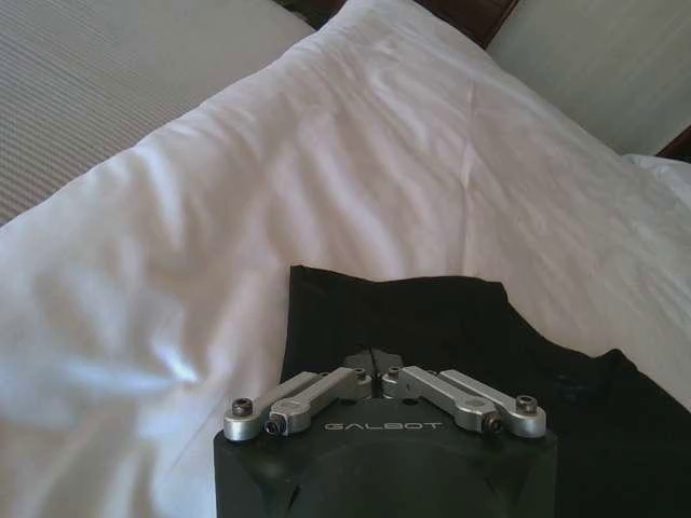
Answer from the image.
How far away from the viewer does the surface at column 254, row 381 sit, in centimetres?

22.7 centimetres

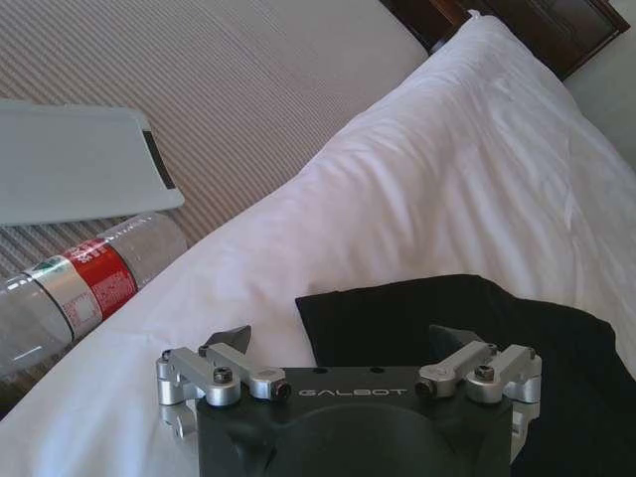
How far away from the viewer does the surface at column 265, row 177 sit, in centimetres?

53.9 centimetres

